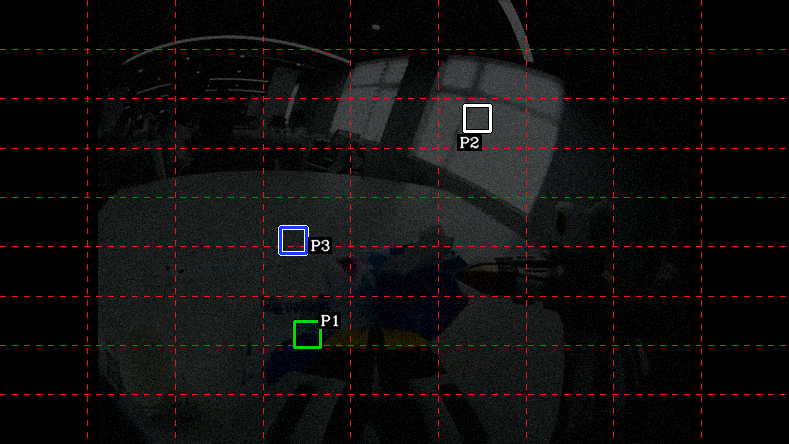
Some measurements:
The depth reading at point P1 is 19.2 centimeters.
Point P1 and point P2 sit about 236.4 centimeters from each other.
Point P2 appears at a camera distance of 173.5 centimeters.
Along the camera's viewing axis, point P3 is 34.9 centimeters out.
